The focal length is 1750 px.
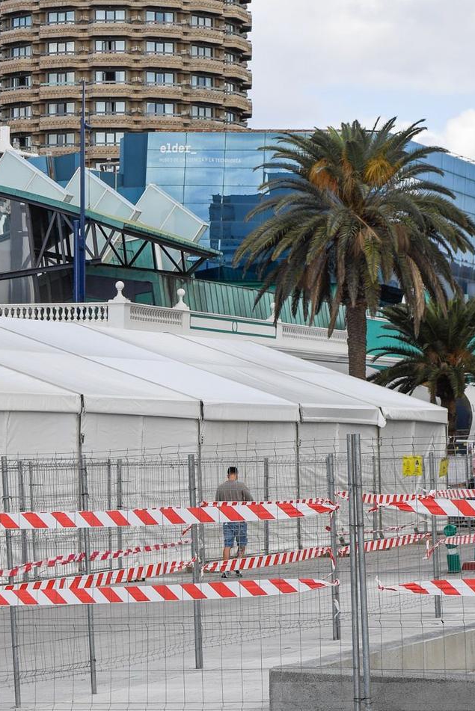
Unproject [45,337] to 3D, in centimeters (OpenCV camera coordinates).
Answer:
(-365, -34, 3328)

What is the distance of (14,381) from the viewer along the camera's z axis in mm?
26335

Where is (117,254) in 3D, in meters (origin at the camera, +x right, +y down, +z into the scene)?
(-4.81, -4.05, 70.24)

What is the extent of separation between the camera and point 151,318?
152ft

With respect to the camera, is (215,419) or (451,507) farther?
(215,419)

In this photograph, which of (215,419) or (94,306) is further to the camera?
(94,306)

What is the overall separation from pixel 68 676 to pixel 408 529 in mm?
17053

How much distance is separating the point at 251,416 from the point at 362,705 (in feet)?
68.6

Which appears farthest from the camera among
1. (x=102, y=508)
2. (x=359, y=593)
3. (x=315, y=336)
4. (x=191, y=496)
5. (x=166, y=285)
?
(x=166, y=285)

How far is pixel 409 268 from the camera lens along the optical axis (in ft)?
146

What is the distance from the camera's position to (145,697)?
13385 mm

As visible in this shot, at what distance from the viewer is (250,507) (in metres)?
13.1

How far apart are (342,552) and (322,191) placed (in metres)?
24.4

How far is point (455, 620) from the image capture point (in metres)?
16.4

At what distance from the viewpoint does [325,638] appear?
16918mm

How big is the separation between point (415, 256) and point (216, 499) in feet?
63.1

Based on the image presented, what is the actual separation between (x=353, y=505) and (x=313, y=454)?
78.1ft

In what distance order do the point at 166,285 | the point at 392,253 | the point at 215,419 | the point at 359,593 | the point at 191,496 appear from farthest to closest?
1. the point at 166,285
2. the point at 392,253
3. the point at 215,419
4. the point at 191,496
5. the point at 359,593

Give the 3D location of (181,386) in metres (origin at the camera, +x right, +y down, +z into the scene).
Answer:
(-0.99, 0.54, 31.03)

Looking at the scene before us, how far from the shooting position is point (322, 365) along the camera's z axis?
5239 centimetres

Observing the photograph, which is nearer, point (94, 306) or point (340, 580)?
point (340, 580)

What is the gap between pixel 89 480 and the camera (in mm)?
25072

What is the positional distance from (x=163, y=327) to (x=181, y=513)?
3338cm
